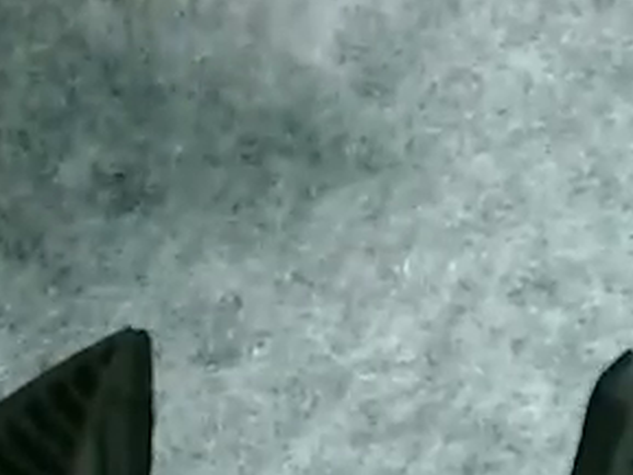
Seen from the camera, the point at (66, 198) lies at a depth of 16 cm.
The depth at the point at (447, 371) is 17 cm.
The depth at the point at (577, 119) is 17 cm.
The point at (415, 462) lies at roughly 17 cm from the camera.
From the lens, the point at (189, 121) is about 16 cm away.
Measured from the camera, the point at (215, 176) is 16 cm away.
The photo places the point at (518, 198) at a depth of 17 cm.
